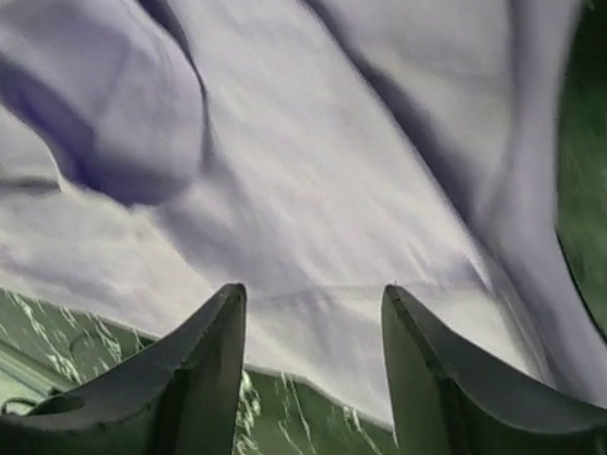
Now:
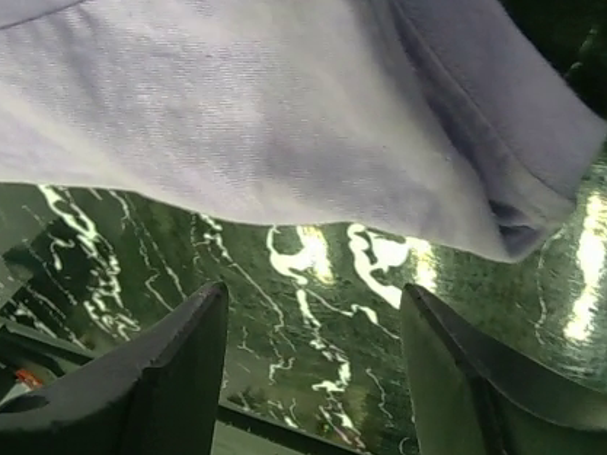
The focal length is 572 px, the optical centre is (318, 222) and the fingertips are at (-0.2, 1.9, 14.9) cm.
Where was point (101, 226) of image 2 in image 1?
[256, 382]
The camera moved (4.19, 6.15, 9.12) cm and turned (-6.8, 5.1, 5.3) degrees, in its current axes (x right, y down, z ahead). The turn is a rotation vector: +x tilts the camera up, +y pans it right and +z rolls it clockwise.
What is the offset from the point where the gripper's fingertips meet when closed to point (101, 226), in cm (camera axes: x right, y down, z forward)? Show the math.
Match in image 1: (256, 382)
Lens distortion: small
With the camera's turn undone = (256, 382) rotated by (6.8, -5.1, -5.3) degrees = (218, 320)
Disparity in x = 218 - 101 = 117 px
Pixels from centre = 218 - 318 = -100 px
Depth = (focal length × move right - pixels from centre × move ahead) / disparity = (572 × 4.19 - (-100) × 9.12) / 117 = (2396.68 - (-912)) / 117 = 3308.68 / 117 = 28.3 cm
Right of the camera = (x - centre x) × depth / focal length = (101 - 318) × 28.3 / 572 = -10.7 cm
Down from the camera = (y - centre y) × depth / focal length = (226 - 222) × 28.3 / 572 = 0.2 cm
From the fingertips = (right, down, depth) - fingertips = (-10.7, 0.2, 28.3) - (-0.2, 1.9, 14.9) = (-10.5, -1.7, 13.4) cm
Is that point where the fingertips would close? no
